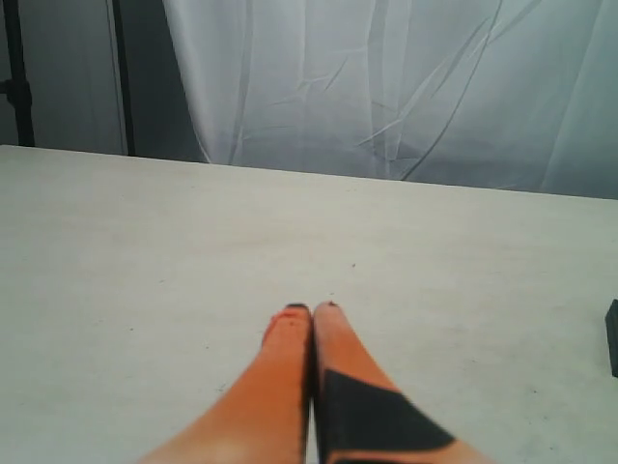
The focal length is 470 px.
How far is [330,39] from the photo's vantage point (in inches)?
26.72

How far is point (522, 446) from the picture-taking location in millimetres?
316

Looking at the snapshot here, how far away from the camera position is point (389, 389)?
0.08m

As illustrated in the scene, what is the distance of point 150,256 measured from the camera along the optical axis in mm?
470

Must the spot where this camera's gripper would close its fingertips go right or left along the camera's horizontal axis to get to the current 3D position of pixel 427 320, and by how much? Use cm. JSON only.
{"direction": "right", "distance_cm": 10.4}

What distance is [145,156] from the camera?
38.58 inches

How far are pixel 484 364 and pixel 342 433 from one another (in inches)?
13.94

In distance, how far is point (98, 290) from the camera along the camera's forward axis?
0.42m

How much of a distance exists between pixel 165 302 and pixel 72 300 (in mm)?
76

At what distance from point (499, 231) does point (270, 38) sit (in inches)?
15.93

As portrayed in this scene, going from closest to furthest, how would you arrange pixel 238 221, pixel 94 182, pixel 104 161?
pixel 238 221, pixel 94 182, pixel 104 161

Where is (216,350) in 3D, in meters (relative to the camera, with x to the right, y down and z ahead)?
(-0.070, 0.108, 0.367)

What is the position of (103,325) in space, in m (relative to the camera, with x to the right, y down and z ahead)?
(-0.163, 0.091, 0.381)

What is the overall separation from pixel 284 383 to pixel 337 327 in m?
0.03

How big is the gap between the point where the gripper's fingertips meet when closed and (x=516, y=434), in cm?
27.4

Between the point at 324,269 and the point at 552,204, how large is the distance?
0.39 m

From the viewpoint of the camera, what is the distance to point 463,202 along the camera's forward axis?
25.62 inches

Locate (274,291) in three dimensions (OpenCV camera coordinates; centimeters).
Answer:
(-3.1, 7.5, 43.8)

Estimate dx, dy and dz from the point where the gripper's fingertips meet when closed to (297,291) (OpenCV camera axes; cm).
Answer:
(-1.1, 4.3, 32.2)

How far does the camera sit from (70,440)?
292 mm

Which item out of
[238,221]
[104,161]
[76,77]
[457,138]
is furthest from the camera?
[76,77]

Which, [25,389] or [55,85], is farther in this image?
[55,85]

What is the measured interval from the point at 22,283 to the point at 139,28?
592 millimetres

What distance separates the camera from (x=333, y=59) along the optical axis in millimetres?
692

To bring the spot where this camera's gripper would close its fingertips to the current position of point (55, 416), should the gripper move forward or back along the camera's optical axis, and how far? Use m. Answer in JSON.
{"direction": "forward", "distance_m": 0.186}

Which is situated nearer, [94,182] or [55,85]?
[94,182]

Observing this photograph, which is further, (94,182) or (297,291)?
(94,182)
